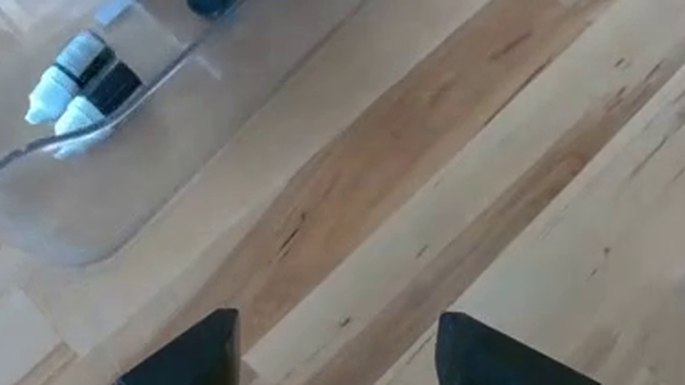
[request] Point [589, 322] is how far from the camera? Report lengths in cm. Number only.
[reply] 25.1
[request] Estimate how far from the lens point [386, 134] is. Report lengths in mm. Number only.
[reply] 279
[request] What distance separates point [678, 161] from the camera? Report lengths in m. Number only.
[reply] 0.284
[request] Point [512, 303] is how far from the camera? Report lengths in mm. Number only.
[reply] 252
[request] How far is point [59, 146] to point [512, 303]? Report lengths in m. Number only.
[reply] 0.213
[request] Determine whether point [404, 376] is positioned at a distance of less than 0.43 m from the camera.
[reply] yes
